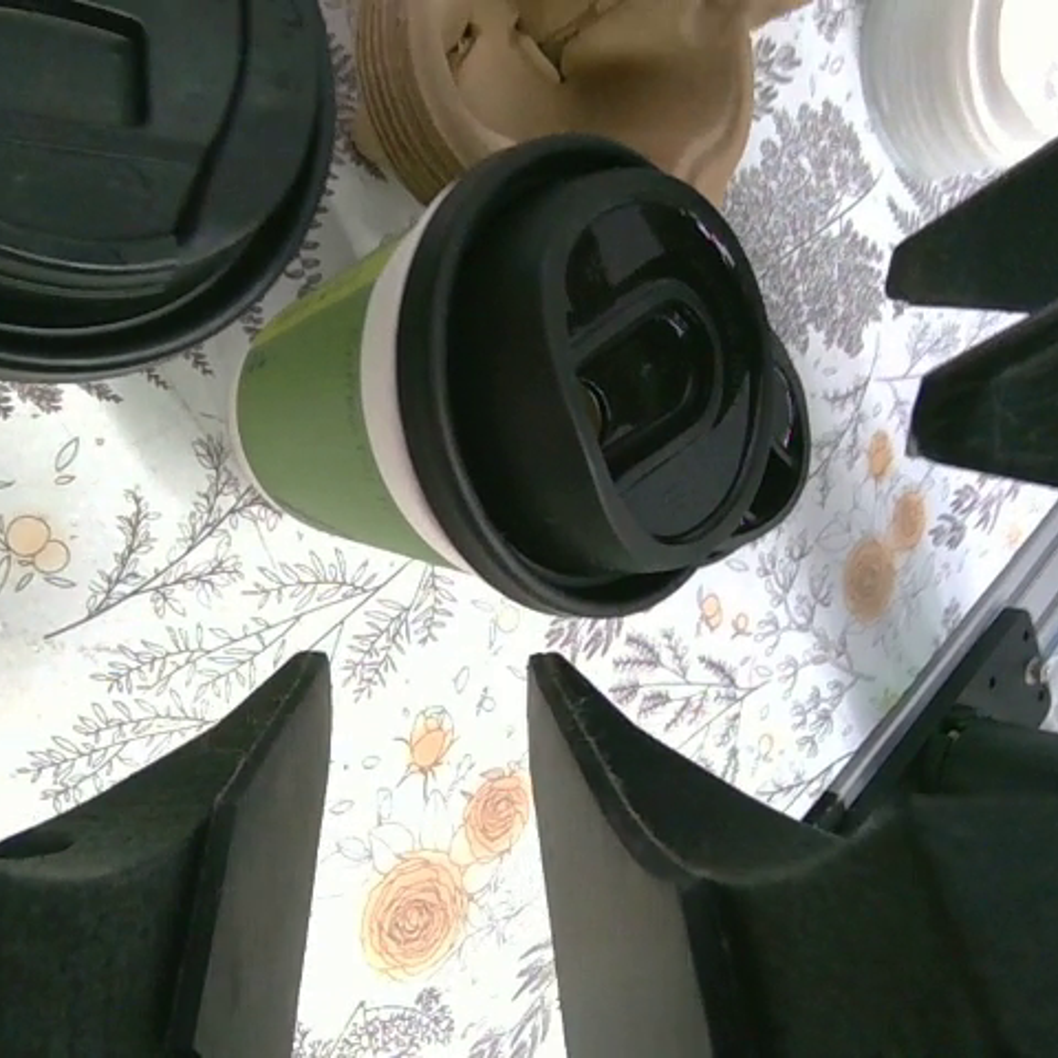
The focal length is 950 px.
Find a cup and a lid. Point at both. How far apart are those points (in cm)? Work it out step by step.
Cup: pixel (514, 417), depth ≈ 15.1 cm
Lid: pixel (16, 175), depth ≈ 11.0 cm
Offset in the image plane ≈ 6.6 cm
Depth offset = 15.1 - 11.0 = 4.1 cm
Total distance = √(offset in the image plane² + depth offset²) = √(6.6² + 4.1²) = 7.8 cm
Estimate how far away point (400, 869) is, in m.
0.293
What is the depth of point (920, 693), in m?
0.456
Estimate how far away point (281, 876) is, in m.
0.102
